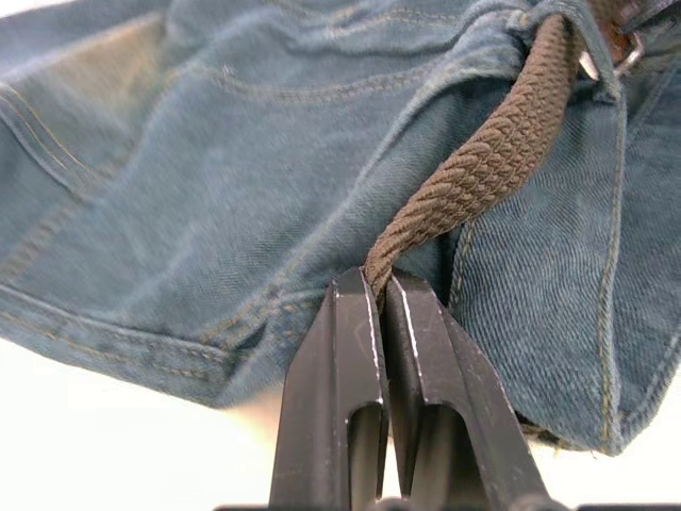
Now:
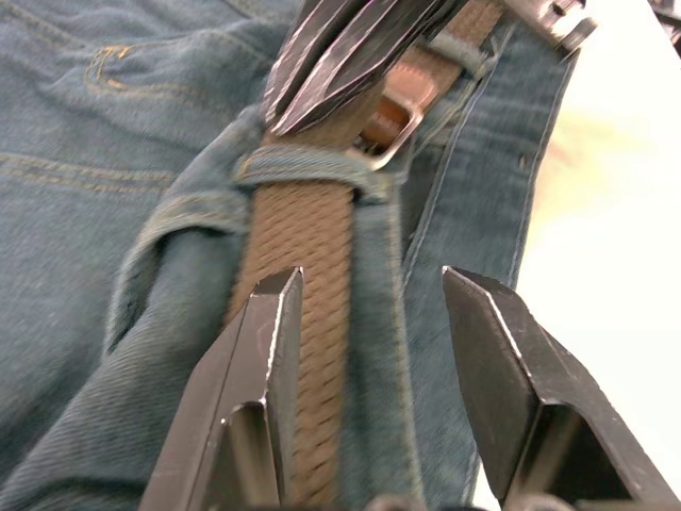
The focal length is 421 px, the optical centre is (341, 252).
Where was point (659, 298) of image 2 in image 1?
out of view
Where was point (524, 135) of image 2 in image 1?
out of view
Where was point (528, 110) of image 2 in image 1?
out of view
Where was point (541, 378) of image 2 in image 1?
on the gripper
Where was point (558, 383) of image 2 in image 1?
on the gripper
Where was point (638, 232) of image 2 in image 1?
out of view
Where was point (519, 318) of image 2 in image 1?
on the gripper
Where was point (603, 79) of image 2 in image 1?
out of view
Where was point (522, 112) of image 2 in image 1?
out of view
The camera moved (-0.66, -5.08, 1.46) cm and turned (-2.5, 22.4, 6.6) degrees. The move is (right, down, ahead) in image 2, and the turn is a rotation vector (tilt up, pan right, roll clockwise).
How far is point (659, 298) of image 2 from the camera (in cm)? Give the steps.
Same point in image 1: out of view, so can't triangulate
Depth by eye ≈ 17.0 cm
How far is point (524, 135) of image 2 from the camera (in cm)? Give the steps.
Same point in image 1: out of view, so can't triangulate
Depth by eye ≈ 20.0 cm
